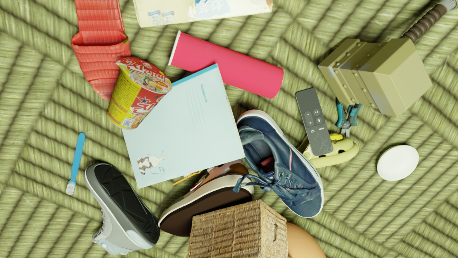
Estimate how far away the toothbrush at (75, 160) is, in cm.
74.9
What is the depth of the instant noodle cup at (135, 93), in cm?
62.3
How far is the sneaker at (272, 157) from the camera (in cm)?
67.0
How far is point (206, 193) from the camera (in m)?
0.727
